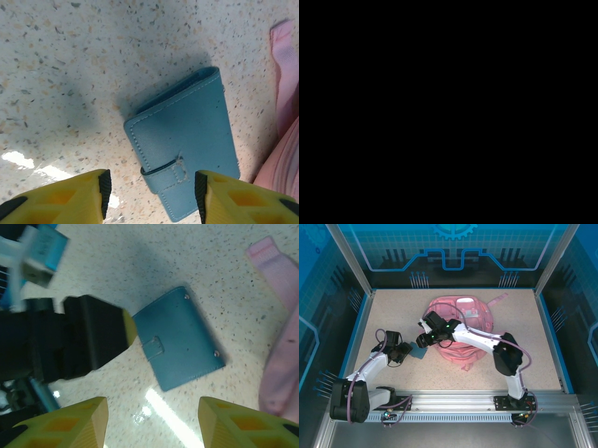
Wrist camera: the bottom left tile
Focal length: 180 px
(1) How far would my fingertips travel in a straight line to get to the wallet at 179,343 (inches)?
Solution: Estimated at 4.7 inches.
